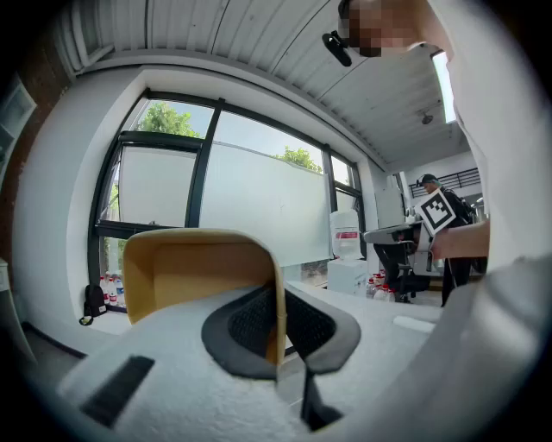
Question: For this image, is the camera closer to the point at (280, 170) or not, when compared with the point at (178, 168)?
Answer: No.

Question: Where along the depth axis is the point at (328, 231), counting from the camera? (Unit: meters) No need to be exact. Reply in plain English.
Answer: Along the camera's viewing axis, the point at (328, 231) is 1.7 m out.

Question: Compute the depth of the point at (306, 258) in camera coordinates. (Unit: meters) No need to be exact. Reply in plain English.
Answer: Measured from the camera, the point at (306, 258) is 1.5 m away.

